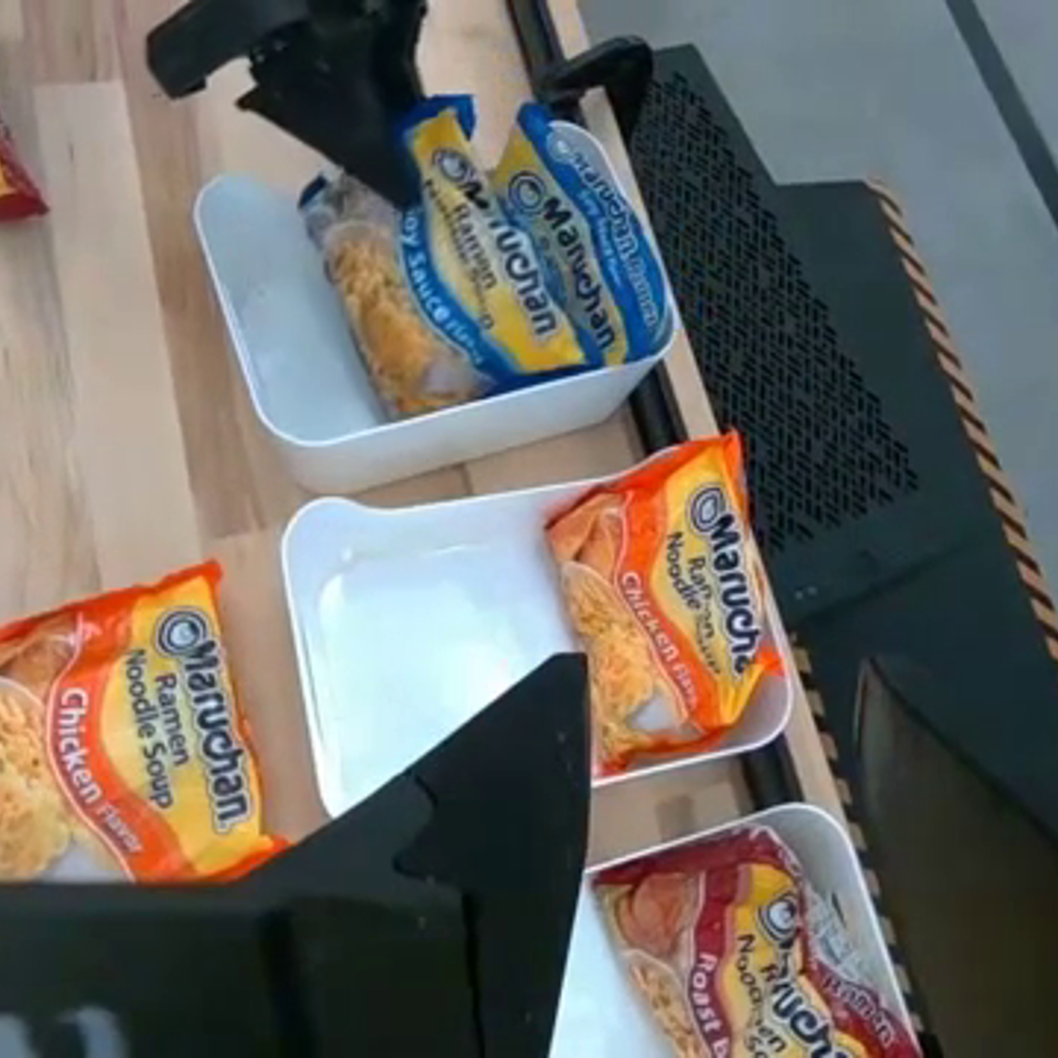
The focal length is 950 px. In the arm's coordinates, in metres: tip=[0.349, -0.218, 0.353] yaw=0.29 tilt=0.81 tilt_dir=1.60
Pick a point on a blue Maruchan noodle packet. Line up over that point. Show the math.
Blue Maruchan noodle packet: at (562, 201)
Spot straight below the gripper: (459, 887)
Offset right in the image ~ 0.015 m
Offset up in the image ~ 0.294 m
Image right, in the arm's axes = (cos(yaw), sin(yaw)) = (cos(0.29), sin(0.29)) = (0.958, 0.286)
Image up, in the arm's axes = (-sin(yaw), cos(yaw)) = (-0.286, 0.958)
Move = offset right * image right + offset up * image up = 0.015 * (0.958, 0.286) + 0.294 * (-0.286, 0.958) = (-0.070, 0.286) m
New position = tip + move = (0.349, -0.218) + (-0.070, 0.286) = (0.279, 0.068) m
Distance to move = sqrt((-0.070)**2 + 0.286**2) = 0.294 m
Lined up already (within 0.02 m)? 0.294 >= 0.02, so no
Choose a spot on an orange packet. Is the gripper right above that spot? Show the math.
Orange packet: at (113, 774)
Spot straight below the gripper: (459, 887)
Offset right in the image ~ -0.143 m
Offset up in the image ~ 0.038 m
Image right, in the arm's axes = (cos(yaw), sin(yaw)) = (cos(0.29), sin(0.29)) = (0.958, 0.286)
Image up, in the arm's axes = (-sin(yaw), cos(yaw)) = (-0.286, 0.958)
Move = offset right * image right + offset up * image up = -0.143 * (0.958, 0.286) + 0.038 * (-0.286, 0.958) = (-0.148, -0.004) m
New position = tip + move = (0.349, -0.218) + (-0.148, -0.004) = (0.201, -0.222) m
Distance to move = sqrt((-0.148)**2 + (-0.004)**2) = 0.148 m
Lined up (within 0.02 m)? 0.148 >= 0.02, so no
